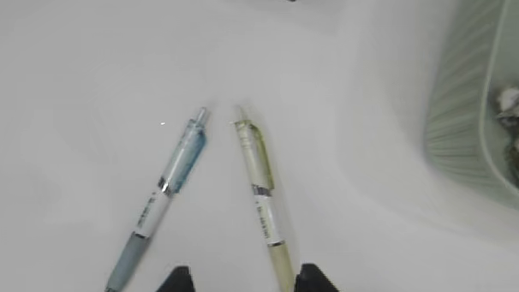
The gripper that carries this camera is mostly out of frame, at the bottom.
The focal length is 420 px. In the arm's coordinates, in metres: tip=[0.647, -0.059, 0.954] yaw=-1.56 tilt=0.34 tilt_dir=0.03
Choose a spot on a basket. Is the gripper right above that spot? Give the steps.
Basket: pixel (463, 128)
Going straight down, the gripper lands at: (240, 206)
Offset right in the picture ~ 0.110 m
Offset up in the picture ~ 0.047 m
Picture right, in the arm's axes = (cos(yaw), sin(yaw)) = (cos(-1.56), sin(-1.56)) = (0.011, -1.000)
Picture up, in the arm's axes = (-sin(yaw), cos(yaw)) = (1.000, 0.011)
Move = offset right * picture right + offset up * picture up = 0.110 * (0.011, -1.000) + 0.047 * (1.000, 0.011) = (0.048, -0.109) m
Target = tip + move = (0.647, -0.059) + (0.048, -0.109) = (0.695, -0.168) m
Length of the move = sqrt(0.048**2 + (-0.109)**2) = 0.119 m
Lined up (within 0.02 m)? 0.119 >= 0.02, so no
